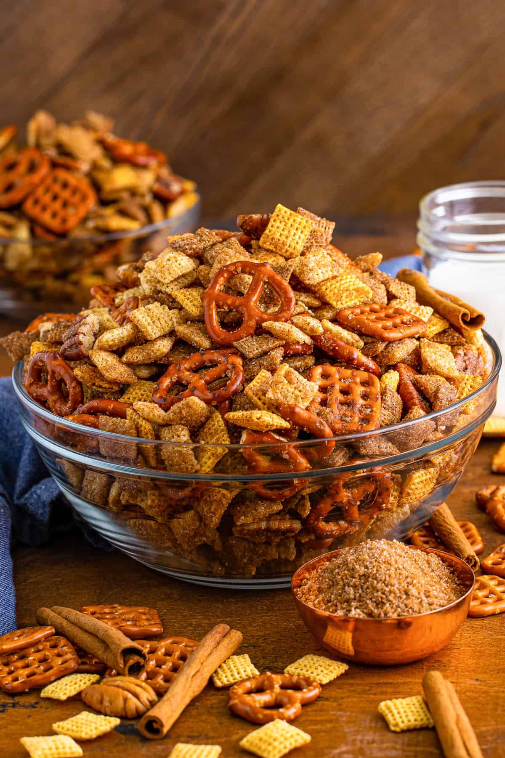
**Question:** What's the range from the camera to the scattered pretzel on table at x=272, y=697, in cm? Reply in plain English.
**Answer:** From the lens, the scattered pretzel on table at x=272, y=697 is about 56.3 cm away.

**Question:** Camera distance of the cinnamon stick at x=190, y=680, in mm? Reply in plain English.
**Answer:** Looking through the camera, the cinnamon stick at x=190, y=680 is about 569 mm away.

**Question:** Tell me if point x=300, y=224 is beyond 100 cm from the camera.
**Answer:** no

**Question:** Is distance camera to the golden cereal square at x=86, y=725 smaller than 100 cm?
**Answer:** yes

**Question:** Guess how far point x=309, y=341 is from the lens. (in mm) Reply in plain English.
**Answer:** In camera coordinates, point x=309, y=341 has a depth of 625 mm.

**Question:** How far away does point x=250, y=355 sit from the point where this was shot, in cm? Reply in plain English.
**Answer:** The distance from the camera to point x=250, y=355 is 61.7 cm.

